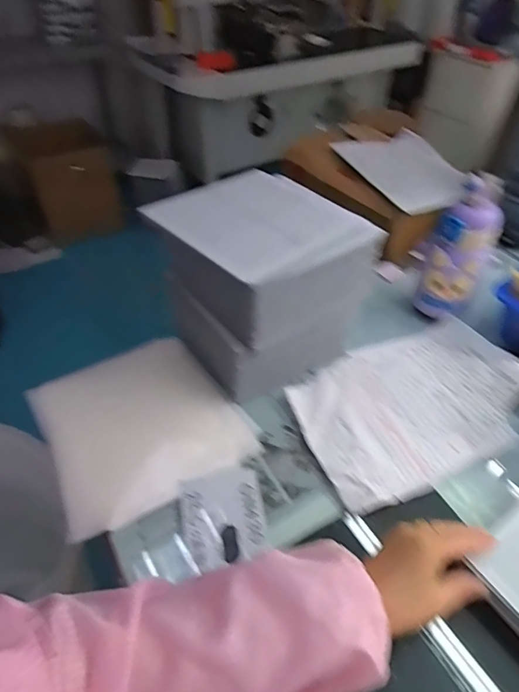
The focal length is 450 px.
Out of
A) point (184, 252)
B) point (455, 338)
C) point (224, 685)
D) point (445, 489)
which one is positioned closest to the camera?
point (224, 685)

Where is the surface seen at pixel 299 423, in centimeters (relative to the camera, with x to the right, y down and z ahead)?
(4.8, 9.2, 54.0)

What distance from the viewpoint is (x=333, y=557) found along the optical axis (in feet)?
1.190

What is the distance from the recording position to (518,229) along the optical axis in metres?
0.830

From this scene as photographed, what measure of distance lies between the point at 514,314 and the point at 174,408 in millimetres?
473

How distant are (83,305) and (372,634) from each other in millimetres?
1840

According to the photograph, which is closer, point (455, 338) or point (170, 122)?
point (455, 338)

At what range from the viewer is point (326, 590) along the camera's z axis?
0.342m

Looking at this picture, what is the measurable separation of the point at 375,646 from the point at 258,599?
0.088 metres

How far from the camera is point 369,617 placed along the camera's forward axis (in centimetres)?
32.9

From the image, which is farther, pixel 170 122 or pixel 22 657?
pixel 170 122

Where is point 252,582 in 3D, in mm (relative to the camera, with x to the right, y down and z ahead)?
(-6, 180, 345)

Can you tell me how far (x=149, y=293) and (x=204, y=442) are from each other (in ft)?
4.824

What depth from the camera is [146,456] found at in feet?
1.694

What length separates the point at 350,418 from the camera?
548mm

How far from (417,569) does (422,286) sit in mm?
407

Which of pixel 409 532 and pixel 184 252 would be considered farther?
pixel 184 252

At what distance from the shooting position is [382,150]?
1020 millimetres

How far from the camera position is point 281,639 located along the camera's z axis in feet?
1.058

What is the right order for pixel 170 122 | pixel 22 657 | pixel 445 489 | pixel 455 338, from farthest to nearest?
pixel 170 122 > pixel 455 338 > pixel 445 489 > pixel 22 657

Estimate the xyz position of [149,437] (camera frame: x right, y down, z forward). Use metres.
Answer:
(-0.128, 0.107, 0.531)

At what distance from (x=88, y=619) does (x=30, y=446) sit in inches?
25.04

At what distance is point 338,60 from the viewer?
2.432 meters
